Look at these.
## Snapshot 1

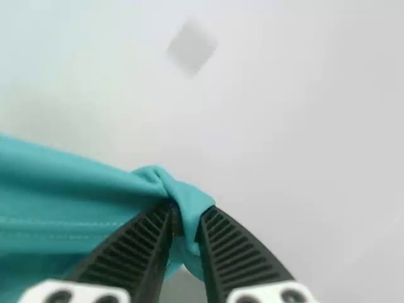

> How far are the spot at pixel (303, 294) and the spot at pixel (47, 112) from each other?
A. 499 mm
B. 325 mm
A. 499 mm
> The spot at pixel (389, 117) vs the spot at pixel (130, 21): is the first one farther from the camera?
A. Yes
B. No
A. Yes
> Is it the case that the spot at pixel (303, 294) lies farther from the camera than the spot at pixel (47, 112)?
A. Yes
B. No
B. No
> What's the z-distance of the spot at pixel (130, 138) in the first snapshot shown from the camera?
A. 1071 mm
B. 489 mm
B. 489 mm
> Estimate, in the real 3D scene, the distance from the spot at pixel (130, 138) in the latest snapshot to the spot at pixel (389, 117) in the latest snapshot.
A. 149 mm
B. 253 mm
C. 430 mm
C. 430 mm
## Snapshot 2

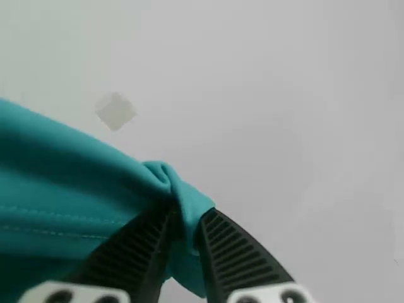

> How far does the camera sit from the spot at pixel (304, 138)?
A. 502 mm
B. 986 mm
A. 502 mm
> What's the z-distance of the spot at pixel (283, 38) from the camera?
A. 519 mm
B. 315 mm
A. 519 mm
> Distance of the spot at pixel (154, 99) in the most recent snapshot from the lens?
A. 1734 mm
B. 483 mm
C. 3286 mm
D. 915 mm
B. 483 mm
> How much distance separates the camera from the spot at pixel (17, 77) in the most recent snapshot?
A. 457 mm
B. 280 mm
A. 457 mm
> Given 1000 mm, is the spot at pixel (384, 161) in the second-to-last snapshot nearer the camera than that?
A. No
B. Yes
B. Yes
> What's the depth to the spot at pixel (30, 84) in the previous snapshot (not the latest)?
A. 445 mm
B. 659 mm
A. 445 mm
